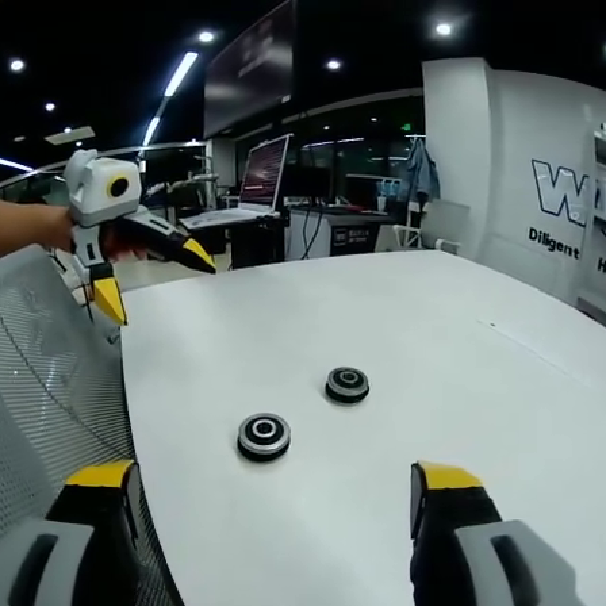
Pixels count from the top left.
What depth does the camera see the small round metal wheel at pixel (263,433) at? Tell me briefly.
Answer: Somewhere near 21.9 centimetres.
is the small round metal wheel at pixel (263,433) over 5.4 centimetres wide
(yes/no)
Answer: No
